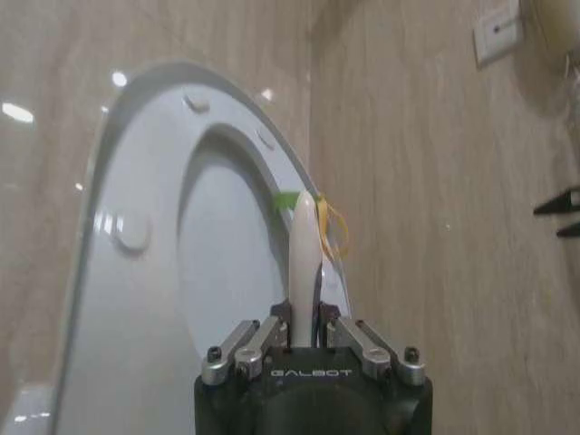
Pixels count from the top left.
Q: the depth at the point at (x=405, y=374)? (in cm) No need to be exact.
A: ~12 centimetres.
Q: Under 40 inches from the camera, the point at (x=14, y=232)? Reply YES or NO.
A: YES.
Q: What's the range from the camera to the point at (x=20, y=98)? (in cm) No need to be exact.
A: ~53 centimetres.
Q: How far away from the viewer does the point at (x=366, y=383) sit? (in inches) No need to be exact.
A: ~5 inches.
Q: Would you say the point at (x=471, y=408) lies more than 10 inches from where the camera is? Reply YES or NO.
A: YES.
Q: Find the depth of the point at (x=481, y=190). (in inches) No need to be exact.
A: ~25 inches.
